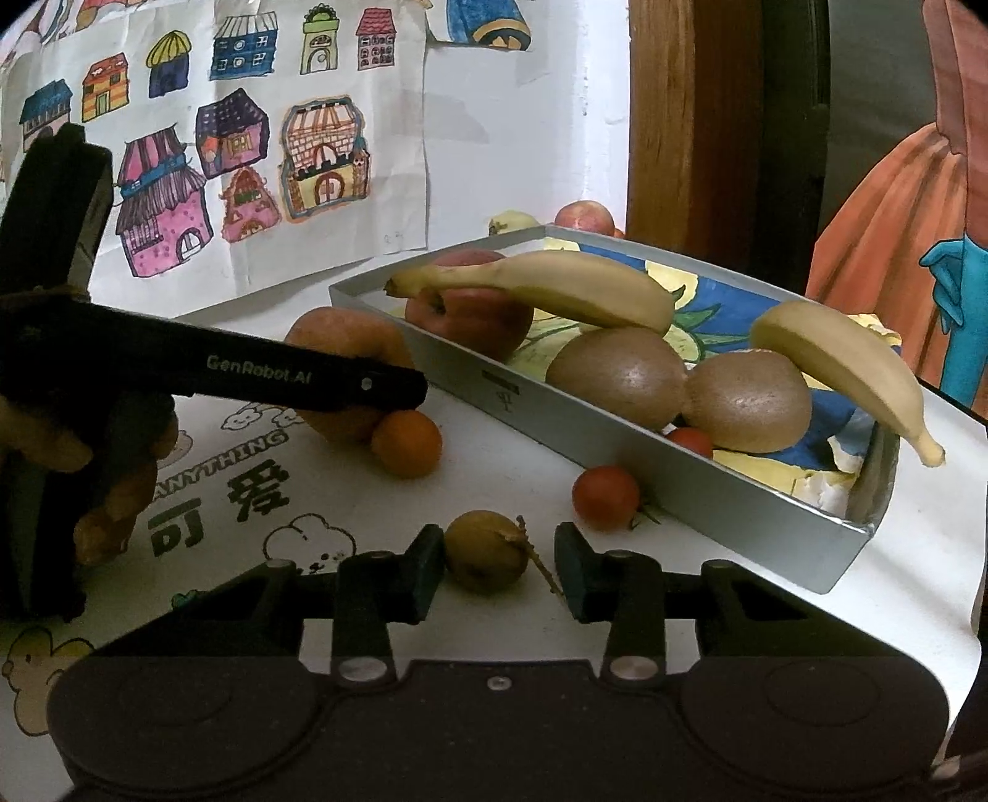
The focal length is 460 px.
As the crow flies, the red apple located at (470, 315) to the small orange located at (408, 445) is 8.3 cm.
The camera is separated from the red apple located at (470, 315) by 23.3 cm.
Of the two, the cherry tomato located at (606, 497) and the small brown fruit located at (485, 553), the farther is the cherry tomato.
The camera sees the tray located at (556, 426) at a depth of 19.8 cm.
